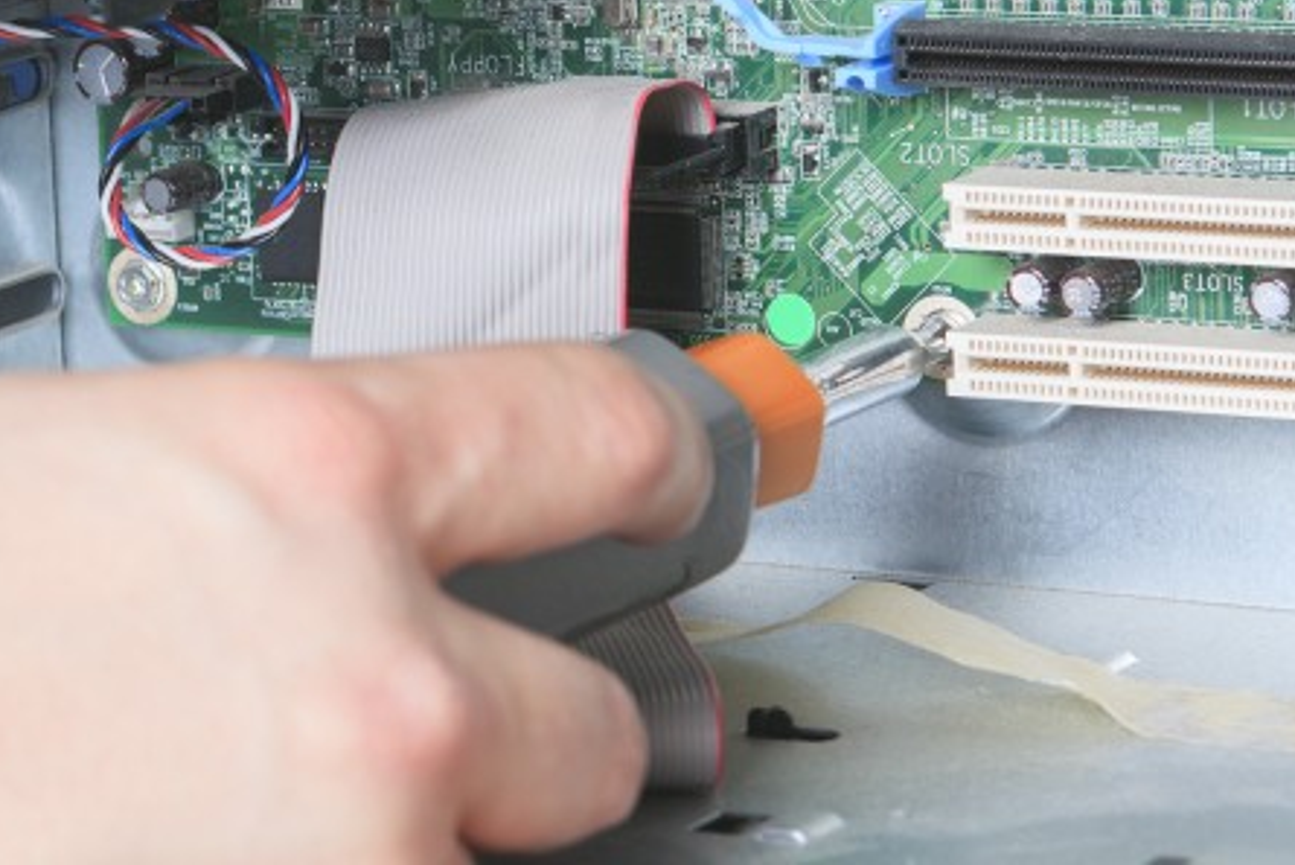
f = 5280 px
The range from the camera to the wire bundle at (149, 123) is 786 mm.
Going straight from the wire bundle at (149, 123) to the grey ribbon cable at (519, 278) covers 74 mm.
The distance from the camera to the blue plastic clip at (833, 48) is 745 mm.
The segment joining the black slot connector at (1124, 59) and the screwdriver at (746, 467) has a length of 130 mm.
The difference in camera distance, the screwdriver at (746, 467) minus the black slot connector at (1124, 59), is -99 mm.
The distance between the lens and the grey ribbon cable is 737 mm.
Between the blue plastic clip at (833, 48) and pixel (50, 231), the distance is 132 mm.
